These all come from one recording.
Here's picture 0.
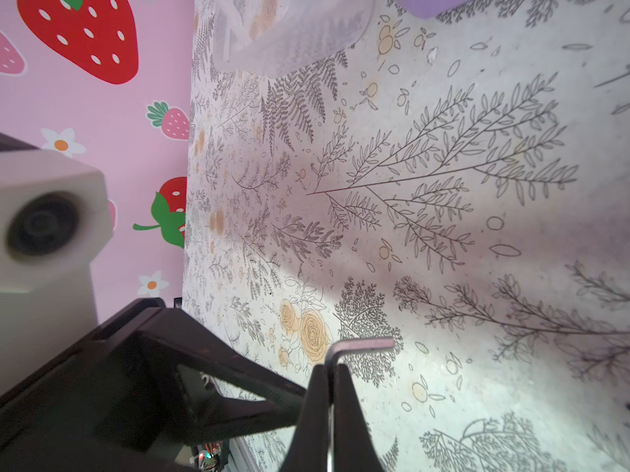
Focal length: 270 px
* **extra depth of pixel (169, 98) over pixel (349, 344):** 51.7 centimetres
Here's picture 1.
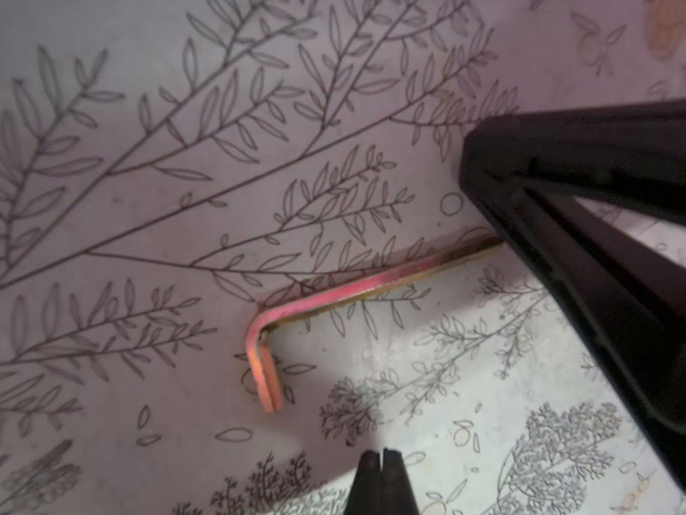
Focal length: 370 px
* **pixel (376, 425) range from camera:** 10.1 centimetres
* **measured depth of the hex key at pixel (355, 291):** 9.1 centimetres
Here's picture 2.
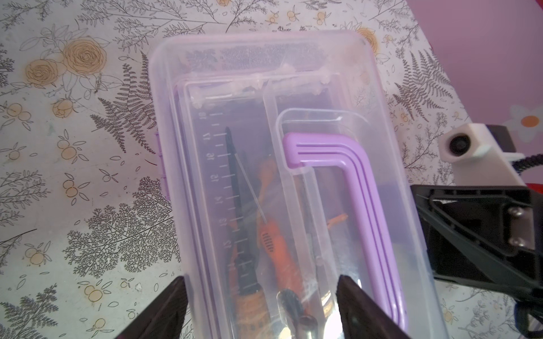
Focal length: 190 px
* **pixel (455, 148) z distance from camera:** 19.1 centimetres
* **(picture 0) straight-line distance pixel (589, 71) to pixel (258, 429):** 18.4 centimetres
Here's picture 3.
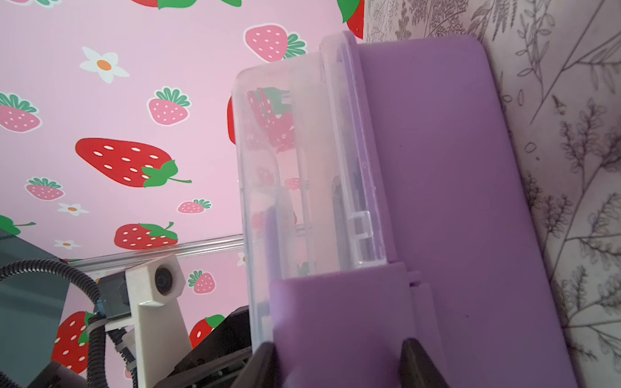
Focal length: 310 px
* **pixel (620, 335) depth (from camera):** 9.3 centimetres
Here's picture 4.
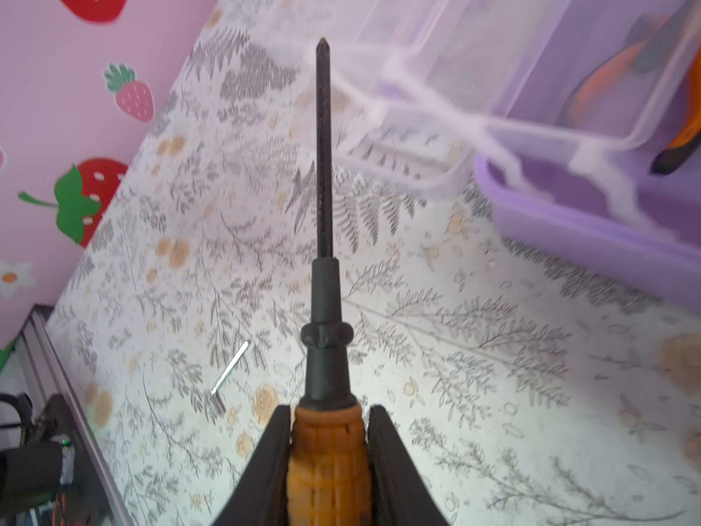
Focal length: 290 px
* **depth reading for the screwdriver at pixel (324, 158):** 10.6 centimetres
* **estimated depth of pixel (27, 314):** 50.0 centimetres
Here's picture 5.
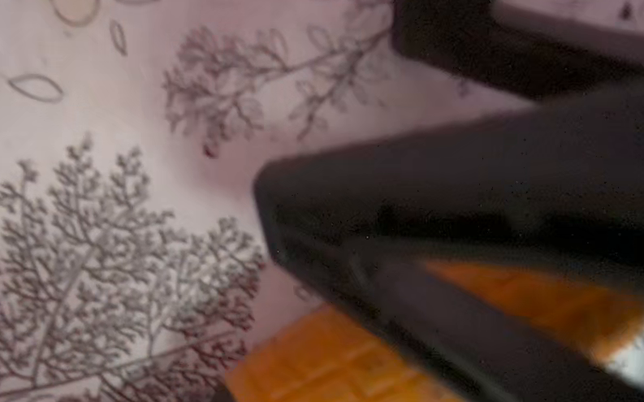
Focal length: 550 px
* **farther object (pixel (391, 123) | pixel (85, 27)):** pixel (391, 123)
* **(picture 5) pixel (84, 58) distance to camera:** 8.2 centimetres
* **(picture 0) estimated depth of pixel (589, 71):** 8.4 centimetres
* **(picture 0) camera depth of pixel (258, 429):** 12.2 centimetres
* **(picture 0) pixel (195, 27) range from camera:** 55.5 centimetres
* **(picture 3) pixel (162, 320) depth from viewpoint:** 23.7 centimetres
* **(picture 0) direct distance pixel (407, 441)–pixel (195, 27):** 71.8 centimetres
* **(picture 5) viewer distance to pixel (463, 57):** 10.6 centimetres
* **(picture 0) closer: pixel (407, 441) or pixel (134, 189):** pixel (407, 441)
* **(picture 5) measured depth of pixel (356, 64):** 10.6 centimetres
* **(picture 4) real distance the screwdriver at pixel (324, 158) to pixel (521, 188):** 10.8 centimetres
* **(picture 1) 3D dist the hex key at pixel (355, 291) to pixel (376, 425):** 3.7 centimetres
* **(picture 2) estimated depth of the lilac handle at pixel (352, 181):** 11.3 centimetres
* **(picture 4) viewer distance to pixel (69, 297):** 46.2 centimetres
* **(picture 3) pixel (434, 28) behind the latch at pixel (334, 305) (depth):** 10.6 centimetres
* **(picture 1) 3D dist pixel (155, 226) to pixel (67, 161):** 1.7 centimetres
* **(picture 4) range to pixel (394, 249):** 24.9 centimetres
